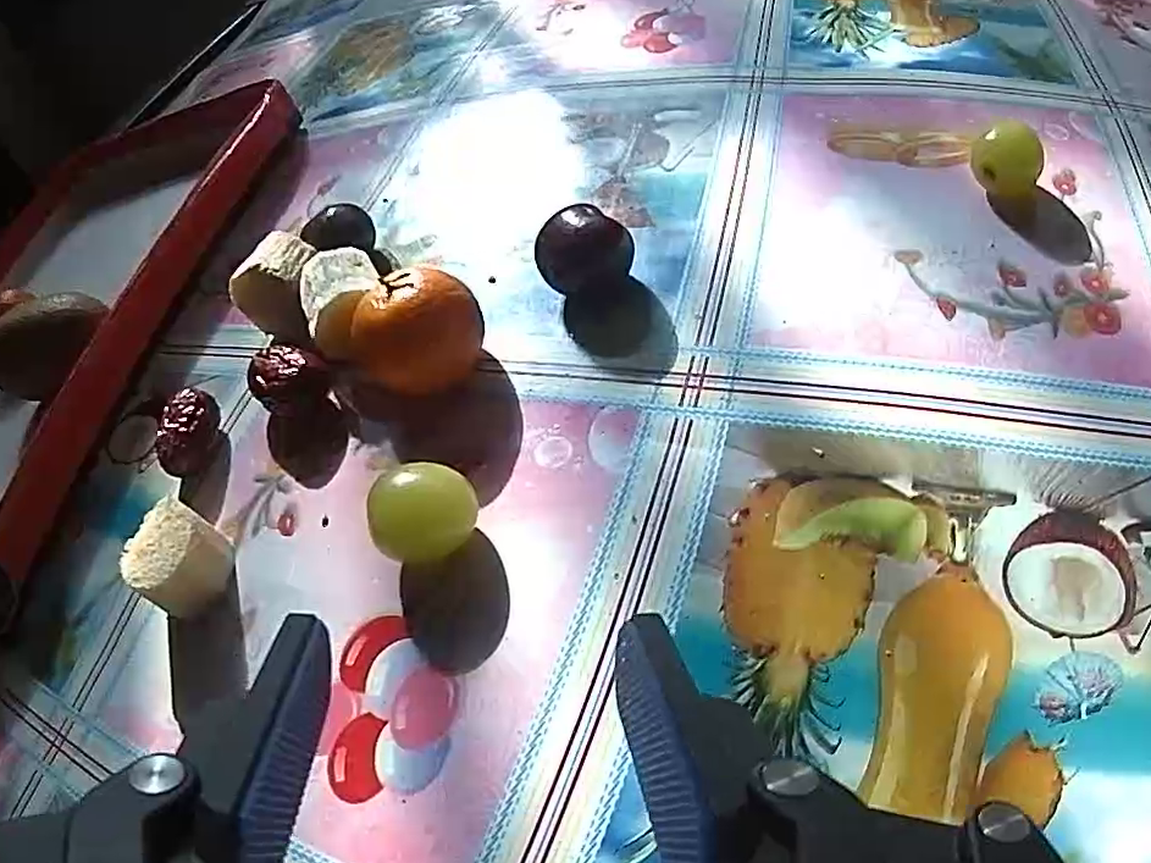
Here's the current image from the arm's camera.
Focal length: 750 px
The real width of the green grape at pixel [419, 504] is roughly 25 mm.
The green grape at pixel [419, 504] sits 166 mm from the camera.
